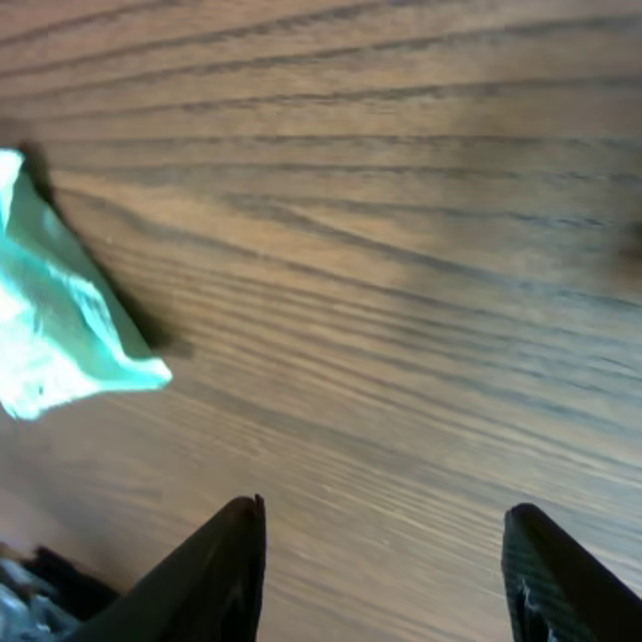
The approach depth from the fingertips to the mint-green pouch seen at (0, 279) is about 8.3 centimetres.
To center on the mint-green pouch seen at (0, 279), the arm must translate left.
